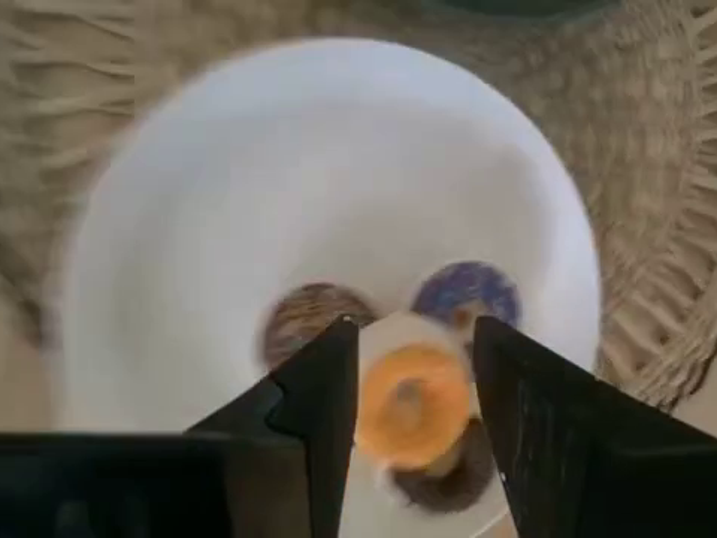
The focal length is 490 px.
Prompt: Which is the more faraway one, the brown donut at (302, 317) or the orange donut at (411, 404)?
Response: the brown donut

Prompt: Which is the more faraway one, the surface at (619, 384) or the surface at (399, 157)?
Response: the surface at (619, 384)

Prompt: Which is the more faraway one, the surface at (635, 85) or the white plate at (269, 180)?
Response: the surface at (635, 85)

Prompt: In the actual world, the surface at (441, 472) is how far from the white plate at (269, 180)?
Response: 126 mm

